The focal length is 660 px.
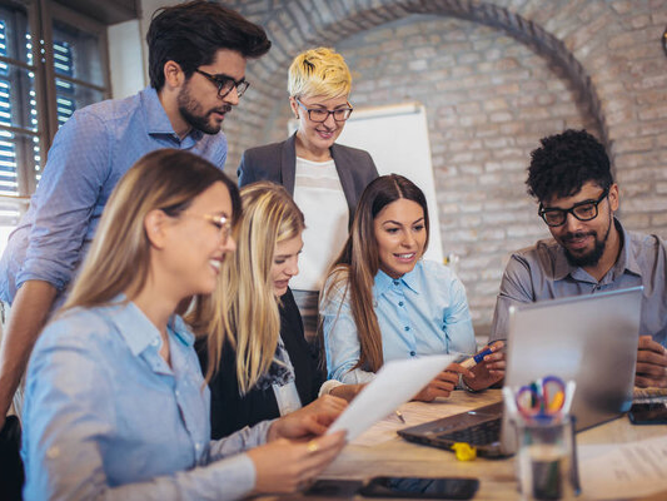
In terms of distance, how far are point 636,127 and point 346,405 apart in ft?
10.3

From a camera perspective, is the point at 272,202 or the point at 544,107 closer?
the point at 272,202

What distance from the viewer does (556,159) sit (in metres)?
1.96

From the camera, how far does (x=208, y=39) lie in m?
1.63

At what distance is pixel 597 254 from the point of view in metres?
1.86

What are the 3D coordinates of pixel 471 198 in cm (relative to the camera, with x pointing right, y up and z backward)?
(94, 35, -447)

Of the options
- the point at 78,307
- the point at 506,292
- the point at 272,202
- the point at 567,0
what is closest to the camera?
the point at 78,307

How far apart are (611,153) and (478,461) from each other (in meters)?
3.27

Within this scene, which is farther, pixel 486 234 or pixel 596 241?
pixel 486 234

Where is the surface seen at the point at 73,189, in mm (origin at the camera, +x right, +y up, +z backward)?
(-580, 135, -1474)

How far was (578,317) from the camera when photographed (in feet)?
3.25

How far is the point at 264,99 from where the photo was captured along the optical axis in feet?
15.1

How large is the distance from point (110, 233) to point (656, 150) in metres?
3.50

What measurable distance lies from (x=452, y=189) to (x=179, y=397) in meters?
3.70

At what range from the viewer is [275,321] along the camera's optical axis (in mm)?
1453

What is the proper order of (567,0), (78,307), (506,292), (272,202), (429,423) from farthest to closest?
(567,0) → (506,292) → (272,202) → (429,423) → (78,307)

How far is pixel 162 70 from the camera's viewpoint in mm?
1684

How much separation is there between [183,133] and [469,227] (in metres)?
3.01

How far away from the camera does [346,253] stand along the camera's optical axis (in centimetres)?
209

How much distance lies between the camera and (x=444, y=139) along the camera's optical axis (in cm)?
453

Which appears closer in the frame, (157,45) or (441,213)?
(157,45)

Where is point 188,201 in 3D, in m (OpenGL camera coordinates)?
(-0.22, 0.08, -1.02)

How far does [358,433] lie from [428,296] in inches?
45.1
